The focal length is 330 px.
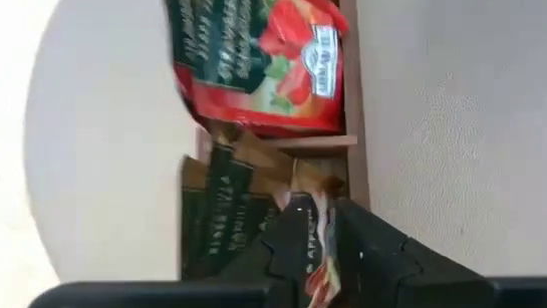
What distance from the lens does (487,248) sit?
0.547 ft

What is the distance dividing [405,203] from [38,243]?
22.9 centimetres

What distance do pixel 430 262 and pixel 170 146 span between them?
17.8cm

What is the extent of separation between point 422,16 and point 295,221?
0.17m

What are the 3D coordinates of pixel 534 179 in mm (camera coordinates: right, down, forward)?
(140, 14, 168)

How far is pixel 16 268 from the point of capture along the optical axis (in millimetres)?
214

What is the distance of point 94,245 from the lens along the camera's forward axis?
0.680ft

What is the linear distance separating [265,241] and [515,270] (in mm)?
160

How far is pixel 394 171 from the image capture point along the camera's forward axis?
0.596 feet

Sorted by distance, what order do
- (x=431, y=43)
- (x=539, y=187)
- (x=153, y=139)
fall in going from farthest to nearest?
(x=153, y=139), (x=431, y=43), (x=539, y=187)

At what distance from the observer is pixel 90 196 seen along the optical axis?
0.21 meters

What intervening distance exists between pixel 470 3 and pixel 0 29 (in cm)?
32.8

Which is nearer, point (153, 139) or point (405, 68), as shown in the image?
point (405, 68)

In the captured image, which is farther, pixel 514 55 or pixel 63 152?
pixel 63 152

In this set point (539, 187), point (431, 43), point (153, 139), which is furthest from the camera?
point (153, 139)

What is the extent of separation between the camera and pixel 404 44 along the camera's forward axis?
19.2 cm

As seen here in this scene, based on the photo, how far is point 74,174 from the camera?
0.714 feet

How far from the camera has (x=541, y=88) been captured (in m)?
0.17

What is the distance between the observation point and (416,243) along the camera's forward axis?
0.07m

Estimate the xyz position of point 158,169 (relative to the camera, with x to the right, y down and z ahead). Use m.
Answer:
(-0.073, 0.009, 0.208)

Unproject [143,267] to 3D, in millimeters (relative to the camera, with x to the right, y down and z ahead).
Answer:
(-79, 69, 200)

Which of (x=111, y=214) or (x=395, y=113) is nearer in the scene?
(x=395, y=113)

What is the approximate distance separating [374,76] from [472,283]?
17.1cm
